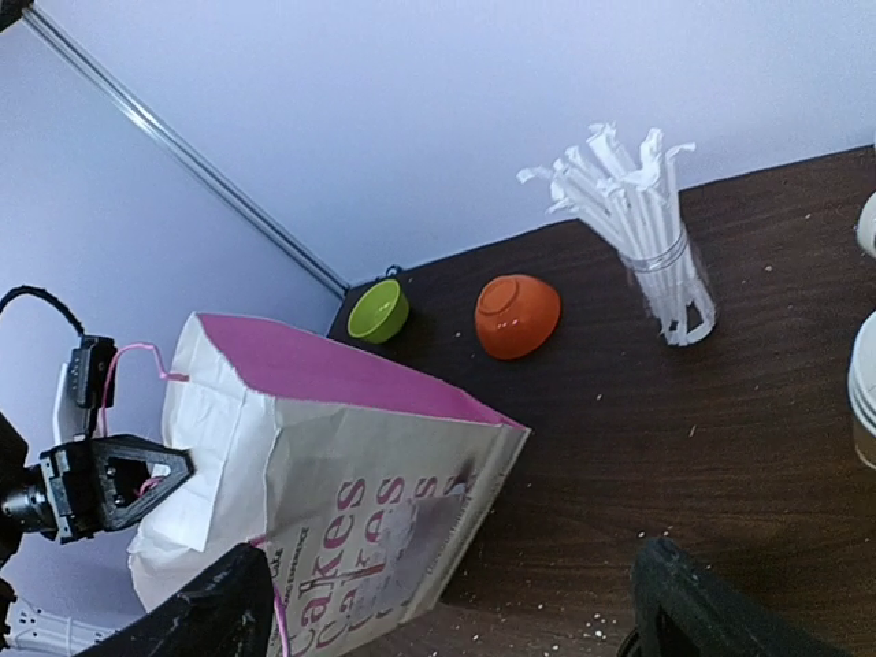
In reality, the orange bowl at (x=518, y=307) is 0.10 metres wide.
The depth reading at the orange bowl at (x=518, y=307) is 0.54 metres.
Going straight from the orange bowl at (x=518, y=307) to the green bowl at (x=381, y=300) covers 0.32 metres.
